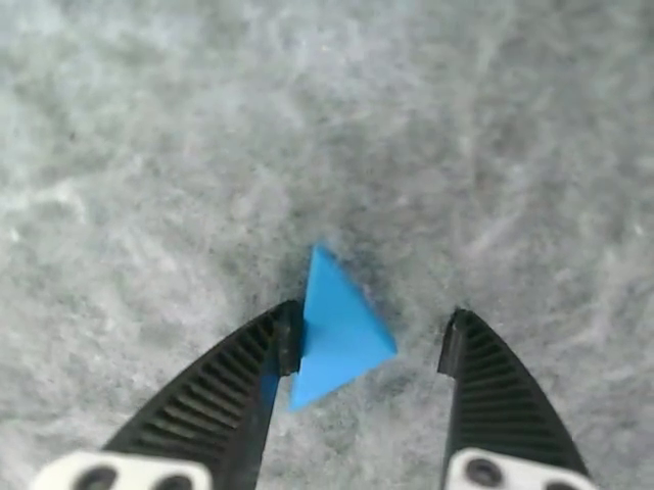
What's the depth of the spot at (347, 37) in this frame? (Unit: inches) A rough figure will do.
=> 4 inches from the camera.
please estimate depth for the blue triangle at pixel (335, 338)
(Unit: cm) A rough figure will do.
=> I'd say 12 centimeters.
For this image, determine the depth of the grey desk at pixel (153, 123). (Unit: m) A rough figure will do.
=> 0.10 meters.
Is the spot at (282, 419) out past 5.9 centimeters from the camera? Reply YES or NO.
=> YES
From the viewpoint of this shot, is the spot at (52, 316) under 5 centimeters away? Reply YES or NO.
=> NO
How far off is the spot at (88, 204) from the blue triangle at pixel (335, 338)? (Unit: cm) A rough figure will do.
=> ~7 centimeters
